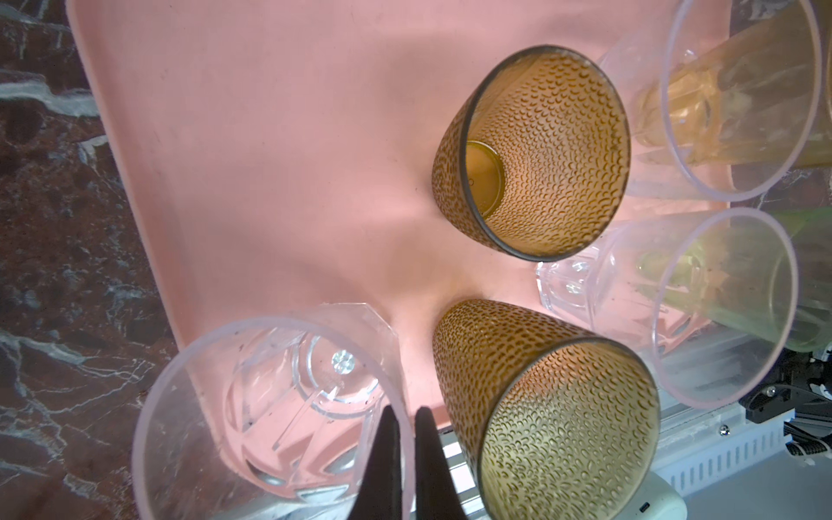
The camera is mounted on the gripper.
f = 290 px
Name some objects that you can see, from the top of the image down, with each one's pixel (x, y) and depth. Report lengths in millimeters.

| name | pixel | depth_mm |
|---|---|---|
| pink tray | [272, 157] | 161 |
| amber textured cup | [534, 166] | 167 |
| amber textured cup | [475, 358] | 125 |

